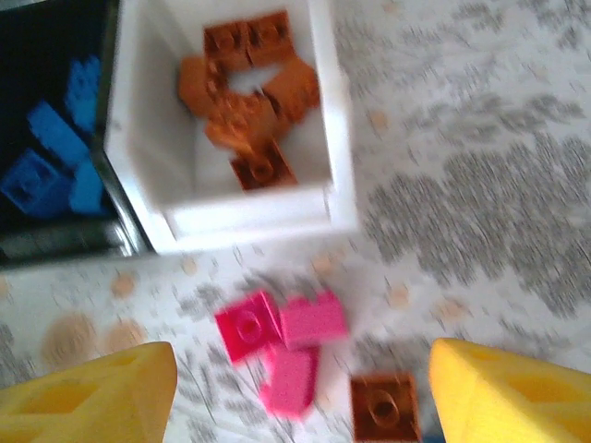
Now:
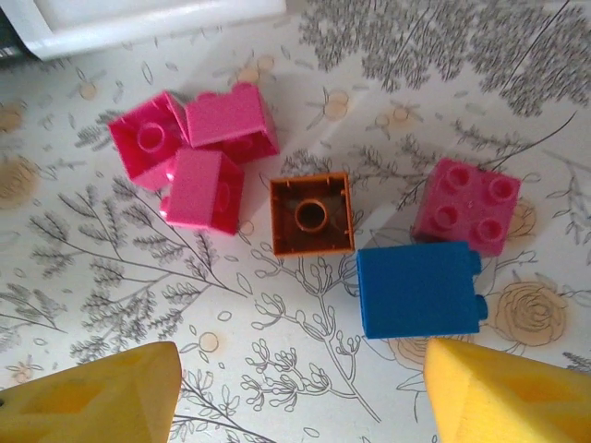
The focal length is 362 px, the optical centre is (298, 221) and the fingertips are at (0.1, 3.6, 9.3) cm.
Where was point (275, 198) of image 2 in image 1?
[354, 394]
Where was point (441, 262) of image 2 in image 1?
out of view
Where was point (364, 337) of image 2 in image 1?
out of view
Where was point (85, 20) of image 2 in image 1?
[198, 232]
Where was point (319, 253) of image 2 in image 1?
[389, 440]
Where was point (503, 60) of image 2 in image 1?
[539, 265]
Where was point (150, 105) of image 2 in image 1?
[249, 301]
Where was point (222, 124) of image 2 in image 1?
[312, 328]
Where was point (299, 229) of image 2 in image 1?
[375, 422]
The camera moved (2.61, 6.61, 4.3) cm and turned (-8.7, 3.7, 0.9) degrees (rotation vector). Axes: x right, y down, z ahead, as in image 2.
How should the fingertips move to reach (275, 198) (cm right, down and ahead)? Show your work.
In image 1: (354, 394)
Lens distortion: small
Corrected for the turn = (354, 394) rotated by (8.7, -3.7, -0.9) degrees = (330, 329)
Disparity in y = 329 − 198 = 131 px
Pixels from centre = 329 − 221 = 108 px
Depth = (focal length × move down − pixels from centre × move ahead) / disparity = (362 × 6.61 − 108 × 4.3) / 131 = (2392.82 − 464.4) / 131 = 1928.42 / 131 = 14.7 cm
Right of the camera = (x − centre x) × depth / focal length = (275 − 298) × 14.7 / 362 = -0.9 cm
Down from the camera = (y − centre y) × depth / focal length = (198 − 221) × 14.7 / 362 = -0.9 cm
From the fingertips = (right, down, depth) − fingertips = (-0.9, -0.9, 14.7) − (0.1, 3.6, 9.3) = (-1.0, -4.5, 5.4) cm
Would the fingertips close on that exact spot? no
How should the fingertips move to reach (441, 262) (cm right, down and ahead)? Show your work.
In image 1: out of view, so can't triangulate
Depth ≈ 12.5 cm
Right of the camera = (x − centre x) × depth / focal length = (441 − 298) × 12.5 / 362 = 4.9 cm
Down from the camera = (y − centre y) × depth / focal length = (262 − 221) × 12.5 / 362 = 1.4 cm
From the fingertips = (right, down, depth) − fingertips = (4.9, 1.4, 12.5) − (0.1, 3.6, 9.3) = (4.8, -2.2, 3.2) cm
Would the fingertips close on that exact spot? no
